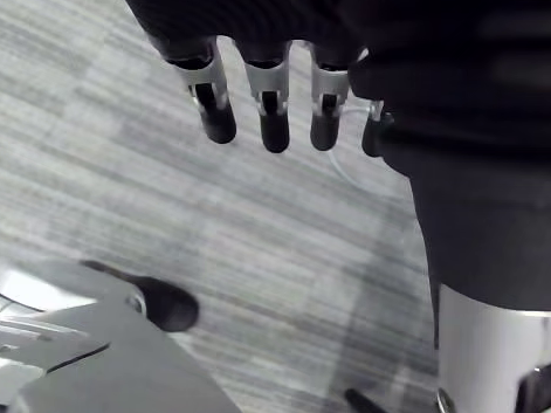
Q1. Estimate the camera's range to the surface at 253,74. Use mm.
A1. 134 mm

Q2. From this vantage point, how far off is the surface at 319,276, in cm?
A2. 64.4 cm

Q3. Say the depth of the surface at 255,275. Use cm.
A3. 61.6 cm

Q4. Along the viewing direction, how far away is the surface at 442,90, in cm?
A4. 5.4 cm

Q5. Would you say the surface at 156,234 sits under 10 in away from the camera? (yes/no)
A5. No

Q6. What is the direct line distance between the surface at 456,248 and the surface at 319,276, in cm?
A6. 58.8 cm

